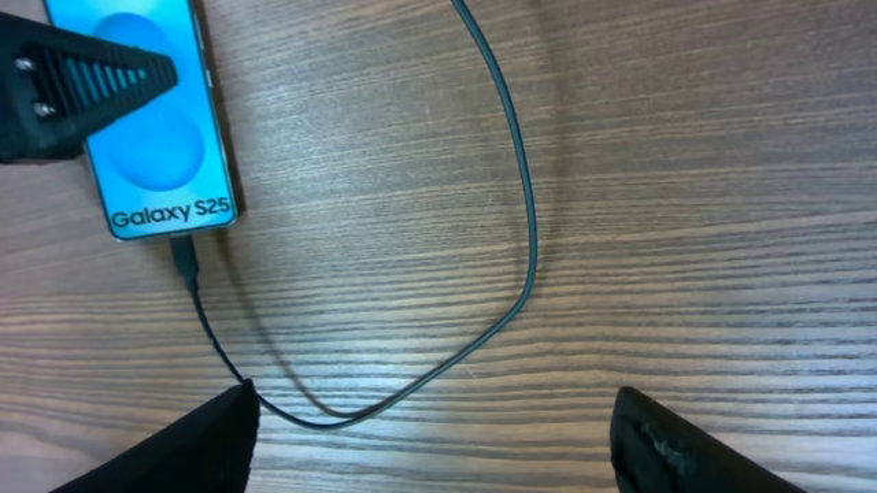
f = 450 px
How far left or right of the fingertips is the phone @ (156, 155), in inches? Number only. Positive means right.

-6.3

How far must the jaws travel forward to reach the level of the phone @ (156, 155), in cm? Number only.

17.8

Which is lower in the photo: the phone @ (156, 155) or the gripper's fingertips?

the gripper's fingertips

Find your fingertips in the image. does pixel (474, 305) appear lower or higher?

higher

